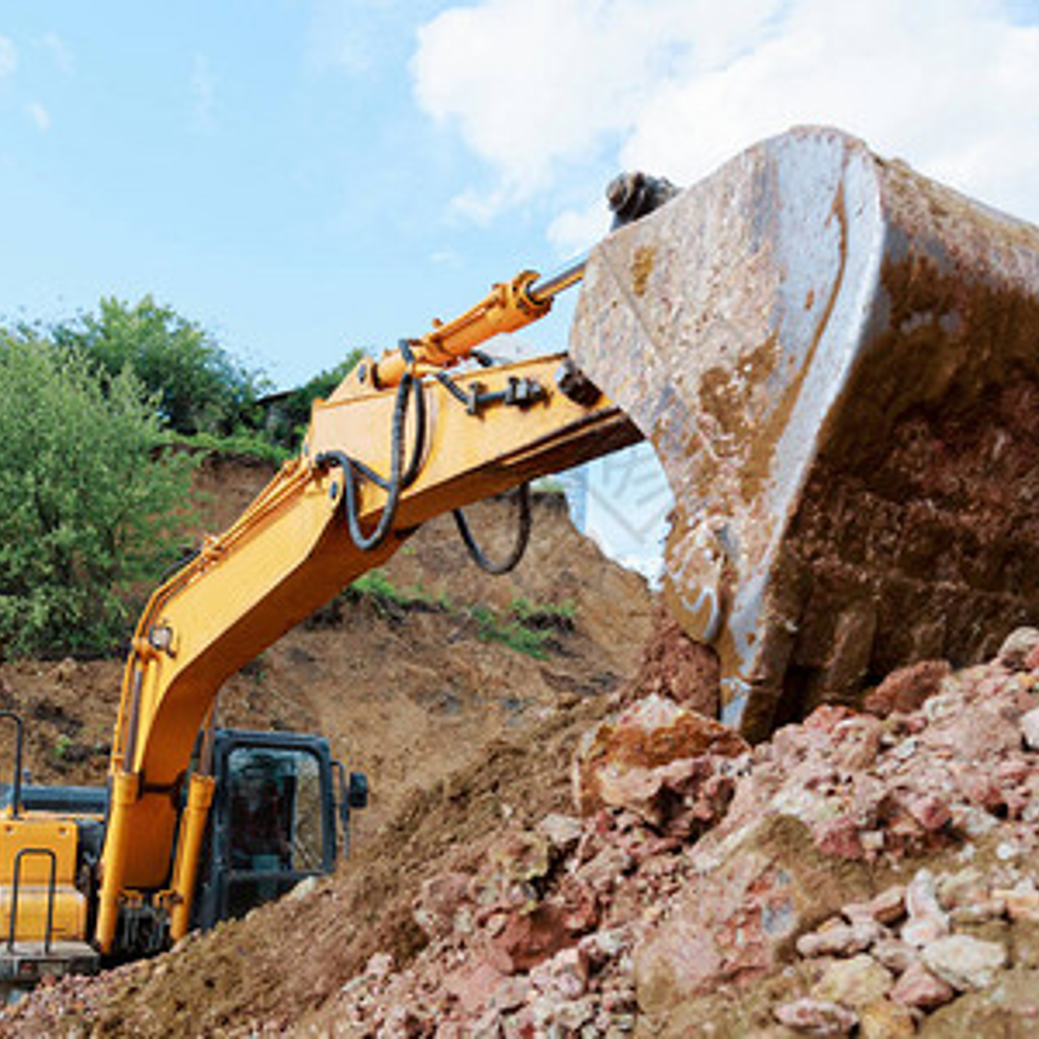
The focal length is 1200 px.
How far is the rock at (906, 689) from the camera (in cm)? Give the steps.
Opposite edges: (876, 716), (941, 660)
Actual size ≈ 22.7 cm
Size in pixels = √((941 - 876)² + (716 - 660)²) = 86 px
Distance = focal length × actual size / size in pixels = 1200 × 22.7 / 86 = 316.7 cm
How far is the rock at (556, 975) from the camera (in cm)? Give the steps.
Opposite edges: (528, 975), (590, 975)
Actual size ≈ 13.6 cm
Size in pixels = 590 - 528 = 62 px
Distance = focal length × actual size / size in pixels = 1200 × 13.6 / 62 = 263.2 cm
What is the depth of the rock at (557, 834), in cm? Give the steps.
Opposite edges: (536, 829), (583, 829)
Actual size ≈ 12.6 cm
Size in pixels = 583 - 536 = 47 px
Distance = focal length × actual size / size in pixels = 1200 × 12.6 / 47 = 321.7 cm
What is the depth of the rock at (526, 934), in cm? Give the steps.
Opposite edges: (492, 959), (570, 931)
Actual size ≈ 20.0 cm
Size in pixels = √((570 - 492)² + (959 - 931)²) = 83 px
Distance = focal length × actual size / size in pixels = 1200 × 20.0 / 83 = 289.2 cm
